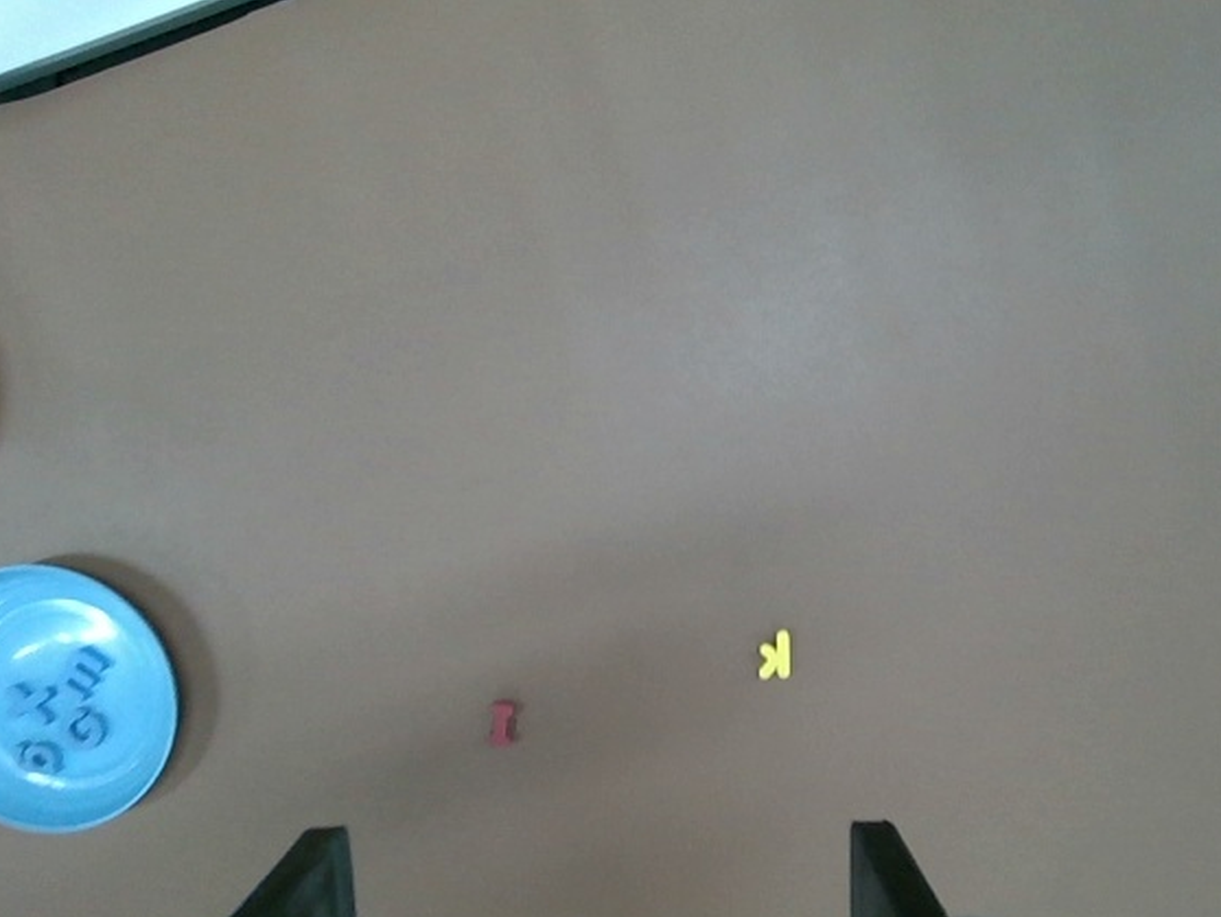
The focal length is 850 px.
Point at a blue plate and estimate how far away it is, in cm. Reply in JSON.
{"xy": [64, 675], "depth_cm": 62.1}
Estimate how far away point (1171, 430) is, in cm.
57.3
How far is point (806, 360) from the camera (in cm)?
57.8
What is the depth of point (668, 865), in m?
0.630
